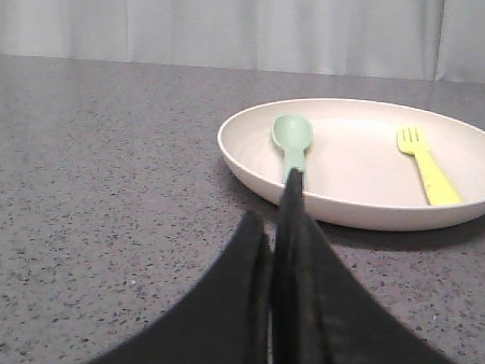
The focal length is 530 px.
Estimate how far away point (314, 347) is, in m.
0.07
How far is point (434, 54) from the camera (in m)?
0.77
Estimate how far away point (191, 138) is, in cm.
48.6
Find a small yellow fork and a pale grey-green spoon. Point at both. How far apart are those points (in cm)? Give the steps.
Small yellow fork: pixel (427, 170), depth ~ 40.6 cm
Pale grey-green spoon: pixel (293, 141), depth ~ 44.2 cm
Gap across the image ~ 10.5 cm
Depth gap = 44.2 - 40.6 = 3.6 cm
Straight-line distance = sqrt(gap across the image**2 + depth gap**2) = sqrt(10.5**2 + 3.6**2) = 11.1 cm
